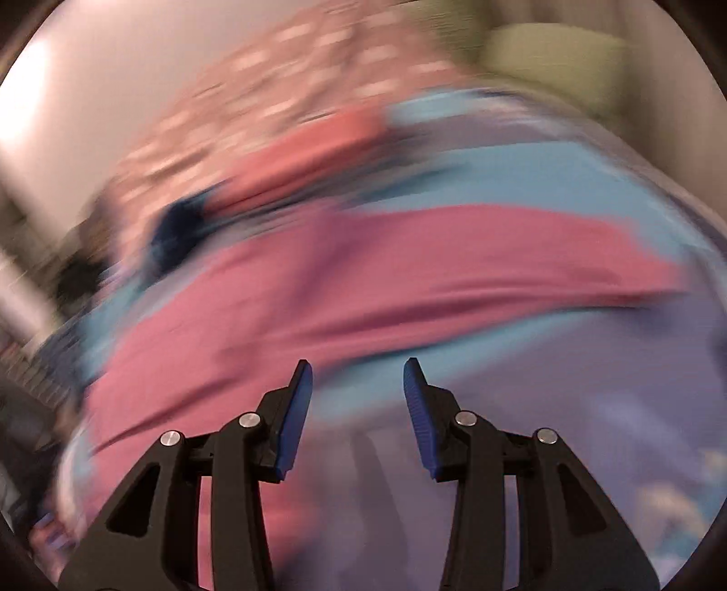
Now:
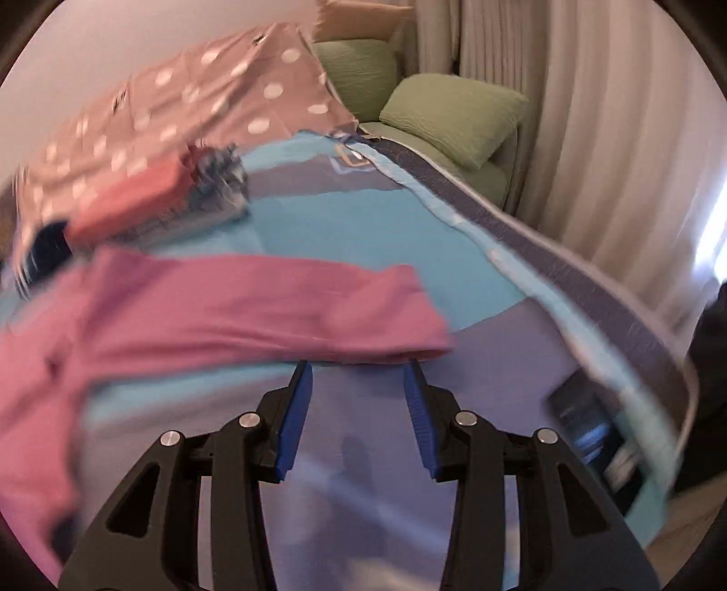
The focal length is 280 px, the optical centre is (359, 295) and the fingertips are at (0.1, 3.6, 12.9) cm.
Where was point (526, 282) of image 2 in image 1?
[681, 229]
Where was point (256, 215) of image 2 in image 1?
[437, 170]
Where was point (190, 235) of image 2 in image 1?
[378, 192]
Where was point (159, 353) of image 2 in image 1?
[419, 318]
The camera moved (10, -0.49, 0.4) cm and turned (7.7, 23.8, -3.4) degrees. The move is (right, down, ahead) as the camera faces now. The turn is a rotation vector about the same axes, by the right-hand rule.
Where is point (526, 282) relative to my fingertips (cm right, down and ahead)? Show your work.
In image 1: (681, 229)
Lens distortion: too large to triangulate
Estimated depth ≈ 26.1 cm
Right of the camera ≈ 17.9 cm
Down from the camera ≈ -1.4 cm
Offset = (right, down, depth) - fingertips = (17.9, -1.4, 26.1) - (0.1, 3.6, 12.9) = (17.8, -5.0, 13.2) cm
Would the fingertips close on that exact spot? no
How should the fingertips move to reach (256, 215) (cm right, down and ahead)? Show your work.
In image 1: (437, 170)
Lens distortion: too large to triangulate
Estimated depth ≈ 29.3 cm
Right of the camera ≈ -11.6 cm
Down from the camera ≈ -9.0 cm
Offset = (right, down, depth) - fingertips = (-11.6, -9.0, 29.3) - (0.1, 3.6, 12.9) = (-11.7, -12.6, 16.4) cm
Would the fingertips close on that exact spot? no
